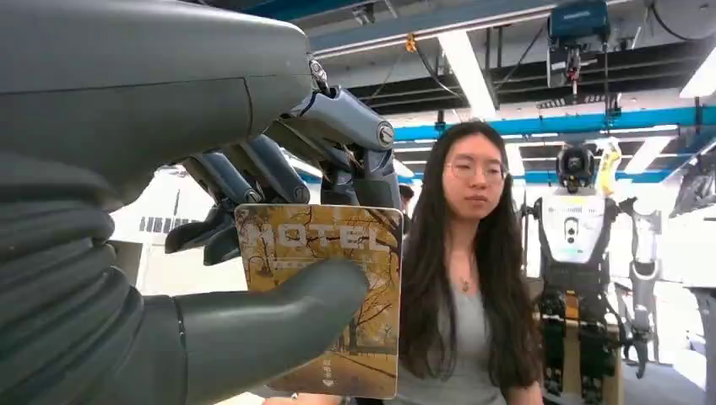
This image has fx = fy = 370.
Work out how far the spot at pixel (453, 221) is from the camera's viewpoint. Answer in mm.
From the viewpoint of this photo, the spot at pixel (453, 221) is 818 mm away.
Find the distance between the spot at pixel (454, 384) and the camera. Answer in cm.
Measured from the camera, the spot at pixel (454, 384) is 72.9 cm away.
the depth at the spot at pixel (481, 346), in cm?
The distance from the camera to the spot at pixel (481, 346) is 73.4 cm.
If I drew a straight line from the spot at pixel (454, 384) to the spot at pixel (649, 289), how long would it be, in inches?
Between the spot at pixel (454, 384) and the spot at pixel (649, 289), the distance is 61.2 in.
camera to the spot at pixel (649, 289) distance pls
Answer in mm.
Measured from the camera, the spot at pixel (649, 289) is 1722 mm away.
